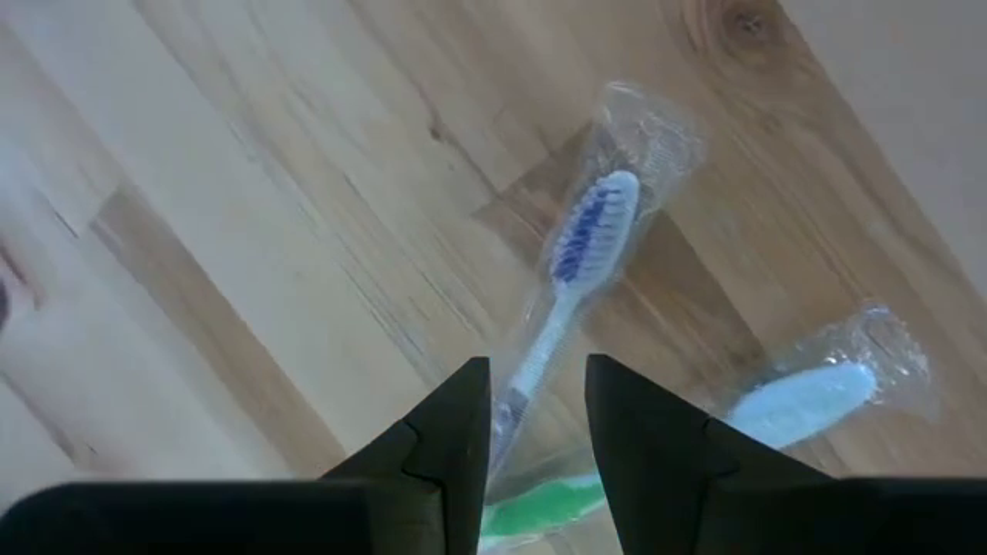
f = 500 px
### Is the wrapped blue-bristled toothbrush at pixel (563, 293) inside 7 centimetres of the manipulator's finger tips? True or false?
True

